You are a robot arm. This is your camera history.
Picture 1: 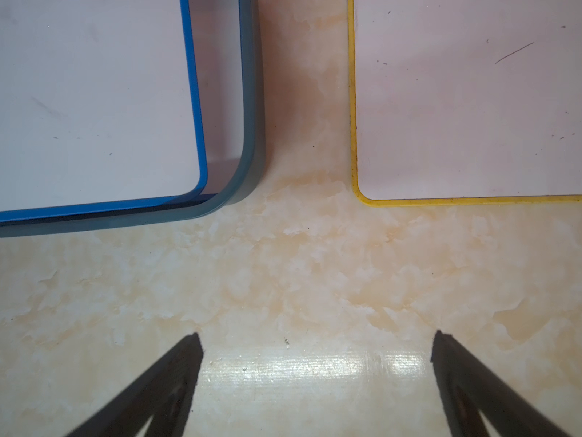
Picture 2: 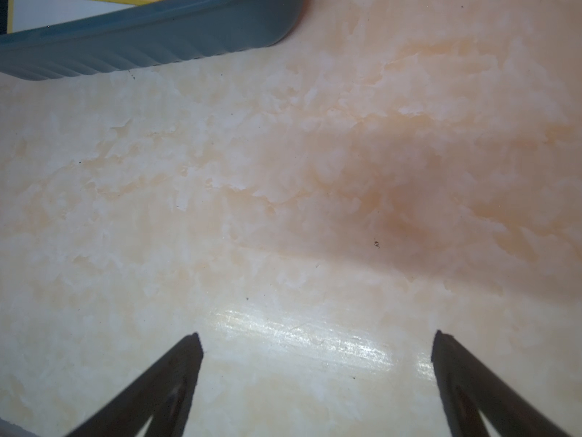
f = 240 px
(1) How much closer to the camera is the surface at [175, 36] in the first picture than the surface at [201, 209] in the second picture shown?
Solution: 59 mm.
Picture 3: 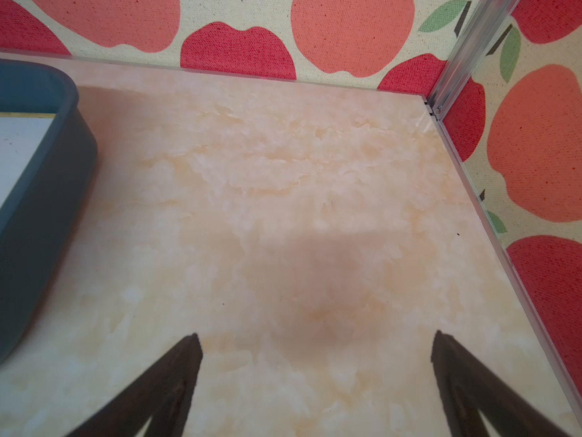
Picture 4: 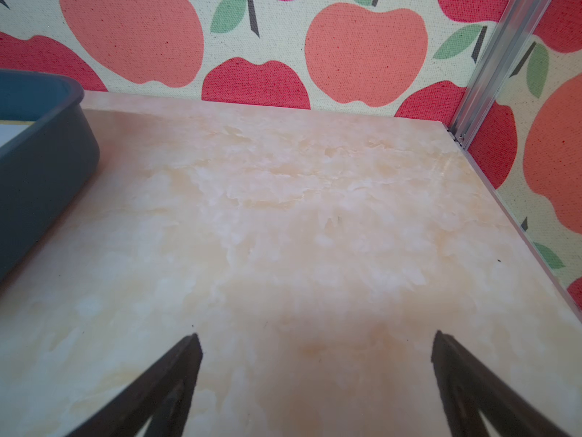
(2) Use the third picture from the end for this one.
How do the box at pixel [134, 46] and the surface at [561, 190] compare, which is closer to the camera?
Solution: The surface at [561, 190].
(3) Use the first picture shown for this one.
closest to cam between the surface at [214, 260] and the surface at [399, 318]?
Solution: The surface at [399, 318].
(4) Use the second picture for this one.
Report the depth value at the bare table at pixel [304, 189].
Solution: 198 mm.
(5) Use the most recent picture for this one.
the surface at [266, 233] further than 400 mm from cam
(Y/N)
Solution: N.
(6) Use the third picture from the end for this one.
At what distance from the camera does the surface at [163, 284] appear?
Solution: 237 mm.
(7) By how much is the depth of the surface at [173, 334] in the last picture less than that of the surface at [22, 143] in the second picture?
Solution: 130 mm.
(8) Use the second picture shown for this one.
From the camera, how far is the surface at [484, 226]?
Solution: 159 mm.
